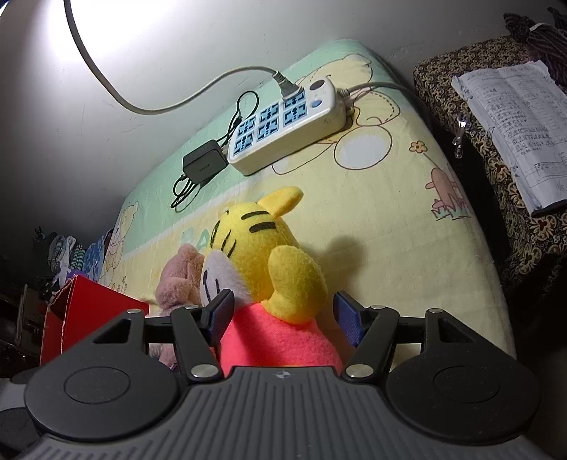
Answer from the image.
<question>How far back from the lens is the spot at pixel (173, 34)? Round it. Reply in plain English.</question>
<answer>38 cm or so.</answer>
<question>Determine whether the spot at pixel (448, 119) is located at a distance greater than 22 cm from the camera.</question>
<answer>yes</answer>
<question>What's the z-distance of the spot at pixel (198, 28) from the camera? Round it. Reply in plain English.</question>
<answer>Approximately 38 cm.</answer>
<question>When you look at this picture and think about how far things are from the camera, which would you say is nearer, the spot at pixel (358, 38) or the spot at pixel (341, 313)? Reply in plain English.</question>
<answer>The spot at pixel (341, 313) is closer.</answer>
